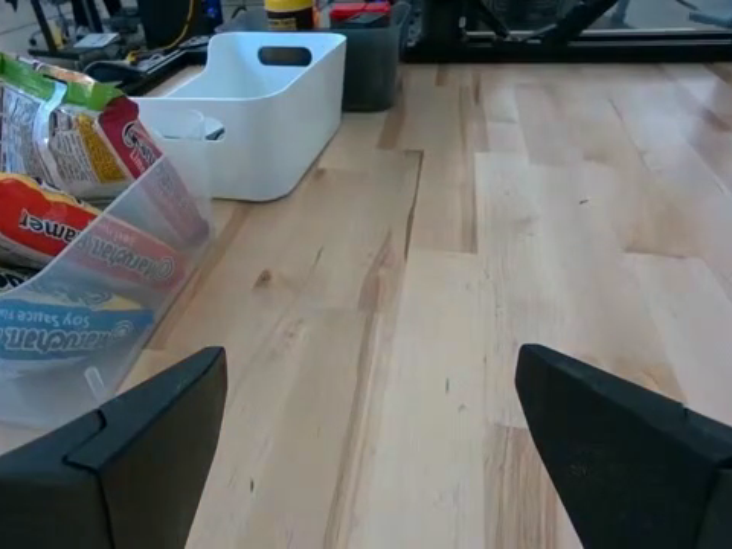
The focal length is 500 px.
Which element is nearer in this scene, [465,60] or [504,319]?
[504,319]

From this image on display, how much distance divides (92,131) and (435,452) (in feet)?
0.706

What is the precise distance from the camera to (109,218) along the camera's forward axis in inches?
8.47

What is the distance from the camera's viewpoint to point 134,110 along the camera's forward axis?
23.3cm

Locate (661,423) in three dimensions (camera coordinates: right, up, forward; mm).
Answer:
(41, -21, 72)

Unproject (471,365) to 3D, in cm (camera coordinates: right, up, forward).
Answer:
(5.1, -4.4, 24.4)

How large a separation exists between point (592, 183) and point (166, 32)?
4842 mm

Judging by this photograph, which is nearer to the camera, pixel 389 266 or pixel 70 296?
pixel 70 296

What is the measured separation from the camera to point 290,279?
299 mm

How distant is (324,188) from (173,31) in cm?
473.0

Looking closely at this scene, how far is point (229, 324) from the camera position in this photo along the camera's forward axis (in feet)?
0.881

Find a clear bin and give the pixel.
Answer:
(64, 343)

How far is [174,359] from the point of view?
0.812 feet

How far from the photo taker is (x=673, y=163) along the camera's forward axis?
1.343ft

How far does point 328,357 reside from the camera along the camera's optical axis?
248 millimetres

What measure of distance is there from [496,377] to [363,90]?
0.365 metres

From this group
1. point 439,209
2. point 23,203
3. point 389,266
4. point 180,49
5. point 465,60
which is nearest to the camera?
point 23,203

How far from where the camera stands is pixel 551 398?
0.313 ft
